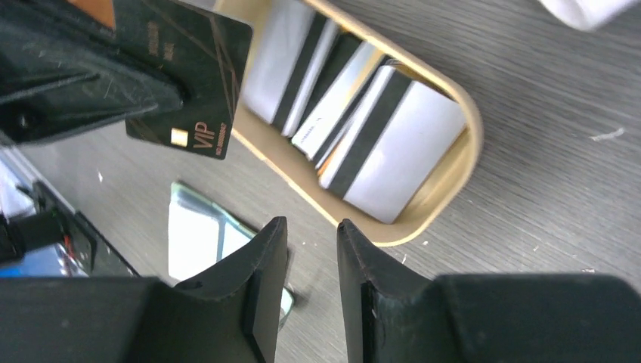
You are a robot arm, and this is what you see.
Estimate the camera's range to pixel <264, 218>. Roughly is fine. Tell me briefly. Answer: 0.30 metres, roughly.
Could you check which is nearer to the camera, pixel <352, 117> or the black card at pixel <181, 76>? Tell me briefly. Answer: The black card at pixel <181, 76> is closer to the camera.
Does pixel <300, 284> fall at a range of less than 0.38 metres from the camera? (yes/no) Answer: Yes.
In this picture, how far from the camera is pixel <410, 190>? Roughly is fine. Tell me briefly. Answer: It's about 0.20 metres away.
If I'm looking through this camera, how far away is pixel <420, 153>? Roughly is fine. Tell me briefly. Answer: About 0.19 metres.
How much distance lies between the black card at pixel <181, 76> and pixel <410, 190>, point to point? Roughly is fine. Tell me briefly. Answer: Around 0.14 metres, point to point.
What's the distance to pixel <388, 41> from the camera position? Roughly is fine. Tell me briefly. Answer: Estimated at 0.17 metres.
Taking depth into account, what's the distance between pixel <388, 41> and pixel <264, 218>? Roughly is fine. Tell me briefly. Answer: Close to 0.19 metres.
